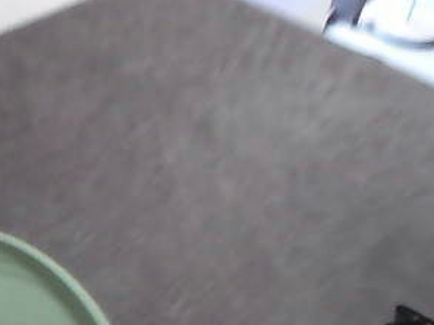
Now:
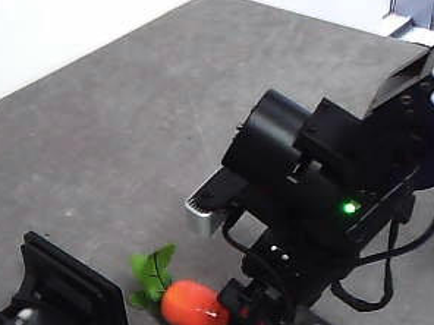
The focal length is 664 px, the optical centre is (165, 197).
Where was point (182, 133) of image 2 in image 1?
[147, 162]
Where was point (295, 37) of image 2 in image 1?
[278, 44]
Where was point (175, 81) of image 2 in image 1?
[133, 83]
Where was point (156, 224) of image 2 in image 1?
[119, 304]
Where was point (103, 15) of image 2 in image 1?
out of view
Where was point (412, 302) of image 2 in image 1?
out of view
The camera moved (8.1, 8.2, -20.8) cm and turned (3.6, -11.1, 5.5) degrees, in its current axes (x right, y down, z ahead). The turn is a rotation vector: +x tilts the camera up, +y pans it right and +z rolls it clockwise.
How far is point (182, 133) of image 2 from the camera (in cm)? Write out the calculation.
Same point in image 1: (147, 162)
Lens distortion: small
Corrected for the turn = (147, 162) rotated by (-3.6, 11.1, -5.5) degrees = (275, 199)
Disparity in x = 275 - 182 = 93 px
Pixels from centre = 275 - 165 = 110 px
Depth = (focal length · move right - pixels from centre · move ahead) / disparity = (664 · 8.1 - 110 · (-20.8)) / 93 = (5378.4 - (-2288)) / 93 = 7666.4 / 93 = 82.4 cm
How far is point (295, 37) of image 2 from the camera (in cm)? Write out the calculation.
Same point in image 1: (278, 44)
Lens distortion: small
Corrected for the turn = (278, 44) rotated by (-3.6, 11.1, -5.5) degrees = (400, 64)
Disparity in x = 400 - 295 = 105 px
Pixels from centre = 400 - 165 = 235 px
Depth = (focal length · move right - pixels from centre · move ahead) / disparity = (664 · 8.1 - 235 · (-20.8)) / 105 = (5378.4 - (-4888)) / 105 = 10266.4 / 105 = 97.8 cm
